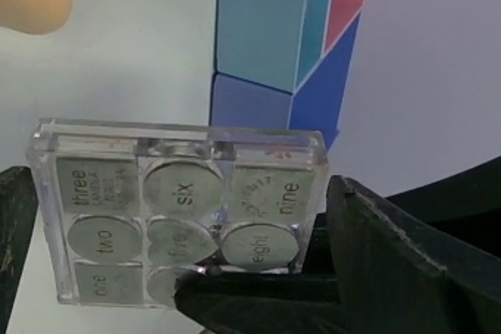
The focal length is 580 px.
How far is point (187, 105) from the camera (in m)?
0.458
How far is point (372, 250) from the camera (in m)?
0.108
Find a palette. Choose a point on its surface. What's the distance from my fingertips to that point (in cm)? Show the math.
Where the fingertips would meet: pixel (177, 186), depth ≈ 14.9 cm
Palette: pixel (150, 205), depth ≈ 14.4 cm
Ahead = object depth - fingertip depth = 14.4 - 14.9 = -0.5 cm
Right of the fingertips ≈ -0.7 cm
Down from the fingertips ≈ 0.4 cm
Total distance = sqrt(ahead^2 + right^2 + down^2) = sqrt((-0.5)^2 + (-0.7)^2 + 0.4^2) = 0.9 cm
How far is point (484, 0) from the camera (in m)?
0.719
